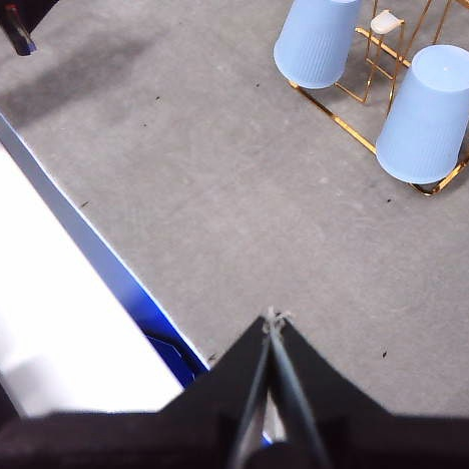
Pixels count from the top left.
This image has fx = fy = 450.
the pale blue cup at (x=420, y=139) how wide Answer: I'd estimate 6.7 centimetres.
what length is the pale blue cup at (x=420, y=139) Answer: I make the pale blue cup at (x=420, y=139) about 12.2 centimetres.
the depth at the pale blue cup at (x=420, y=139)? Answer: I'd estimate 39.9 centimetres.
